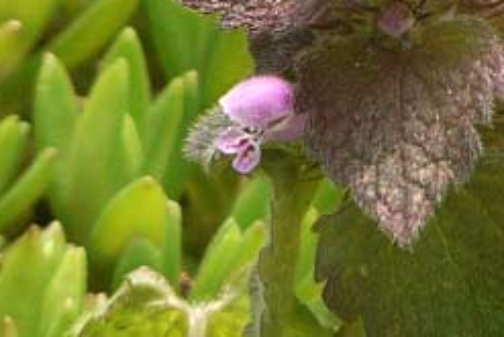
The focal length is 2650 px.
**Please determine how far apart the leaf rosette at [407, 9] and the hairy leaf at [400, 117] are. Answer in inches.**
0.3 inches.

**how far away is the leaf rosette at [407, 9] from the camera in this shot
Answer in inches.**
6.3 inches.

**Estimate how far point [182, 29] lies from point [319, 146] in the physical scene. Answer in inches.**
2.6 inches.

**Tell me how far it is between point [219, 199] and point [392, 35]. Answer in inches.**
2.4 inches.

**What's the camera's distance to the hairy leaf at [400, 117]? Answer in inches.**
6.2 inches.

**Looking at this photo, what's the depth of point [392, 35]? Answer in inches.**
6.3 inches.

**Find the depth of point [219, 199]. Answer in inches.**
8.6 inches.

